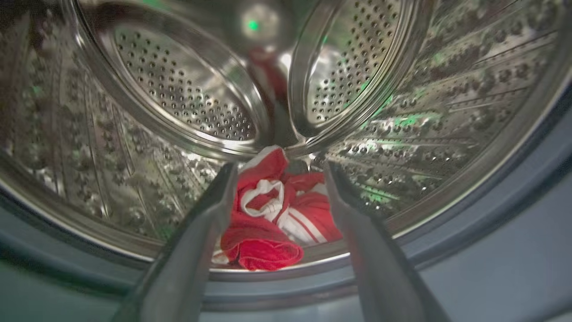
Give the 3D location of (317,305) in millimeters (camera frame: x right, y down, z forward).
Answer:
(28, 128, 187)

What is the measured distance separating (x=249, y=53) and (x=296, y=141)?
20.3 centimetres

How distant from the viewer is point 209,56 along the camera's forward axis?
0.390m

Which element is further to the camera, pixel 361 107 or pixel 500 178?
pixel 361 107

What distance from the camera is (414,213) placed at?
20.1cm

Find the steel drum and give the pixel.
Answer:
[178, 102]

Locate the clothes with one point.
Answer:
(268, 224)

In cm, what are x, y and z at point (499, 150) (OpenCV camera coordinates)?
(16.2, -0.4, 16.1)

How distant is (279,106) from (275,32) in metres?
0.136

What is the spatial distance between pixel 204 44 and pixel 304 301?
39.8 centimetres

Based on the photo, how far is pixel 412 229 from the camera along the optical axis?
195 millimetres

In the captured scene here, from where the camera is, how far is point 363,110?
17.93 inches

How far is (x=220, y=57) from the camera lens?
0.394m

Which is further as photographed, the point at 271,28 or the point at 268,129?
the point at 268,129

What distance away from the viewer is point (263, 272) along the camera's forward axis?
0.210 m

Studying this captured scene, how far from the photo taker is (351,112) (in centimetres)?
47.0

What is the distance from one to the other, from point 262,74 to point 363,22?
205 millimetres

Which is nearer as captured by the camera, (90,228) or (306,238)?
(90,228)

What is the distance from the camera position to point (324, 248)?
229 millimetres
